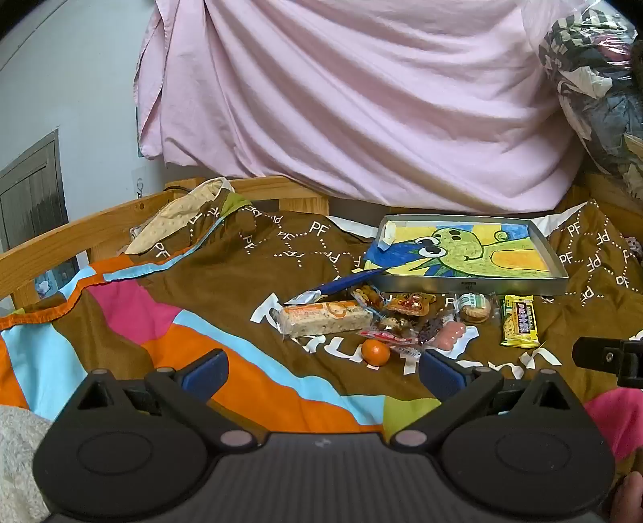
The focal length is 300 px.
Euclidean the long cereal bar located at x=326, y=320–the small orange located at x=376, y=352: 8 cm
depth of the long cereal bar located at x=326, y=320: 37 cm
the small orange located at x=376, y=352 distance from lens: 32 cm
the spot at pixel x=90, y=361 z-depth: 20 cm
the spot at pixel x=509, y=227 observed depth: 58 cm
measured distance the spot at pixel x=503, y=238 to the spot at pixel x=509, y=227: 5 cm
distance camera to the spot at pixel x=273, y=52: 53 cm
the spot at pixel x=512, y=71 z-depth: 51 cm
